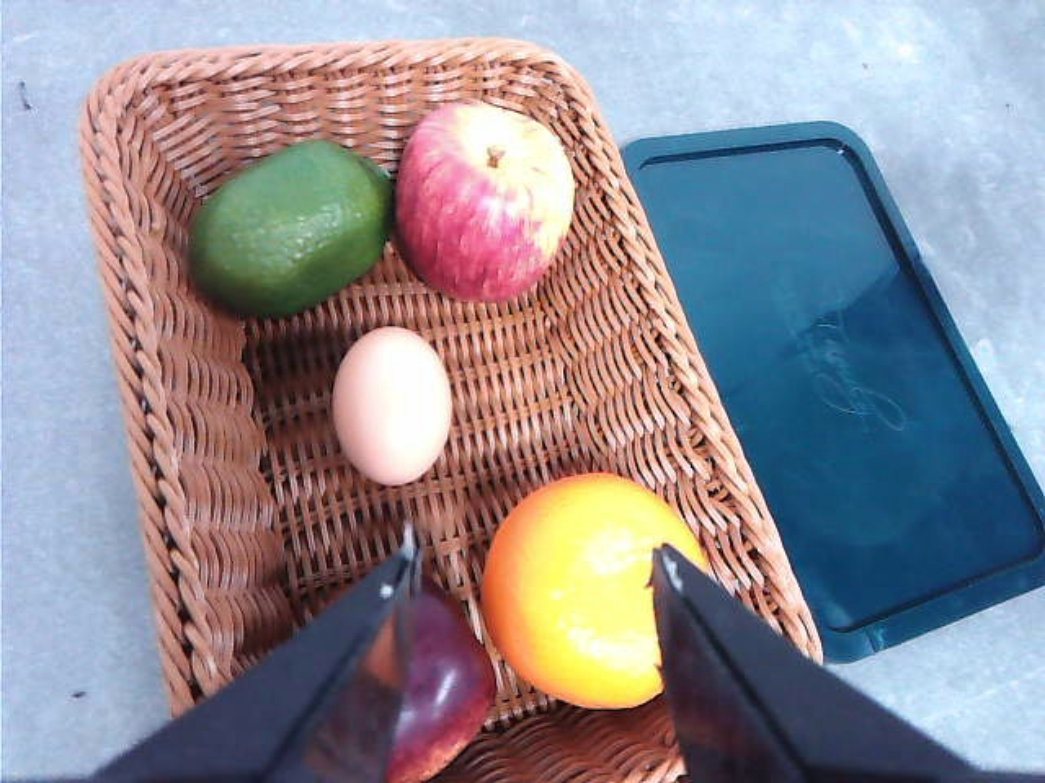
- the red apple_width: 69 millimeters
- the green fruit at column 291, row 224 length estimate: 82 millimeters
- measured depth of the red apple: 269 millimeters
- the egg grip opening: 43 millimeters
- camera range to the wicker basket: 227 millimeters
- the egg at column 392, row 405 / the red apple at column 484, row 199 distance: 81 millimeters
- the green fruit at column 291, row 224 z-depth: 264 millimeters
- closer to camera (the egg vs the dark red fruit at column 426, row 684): the dark red fruit
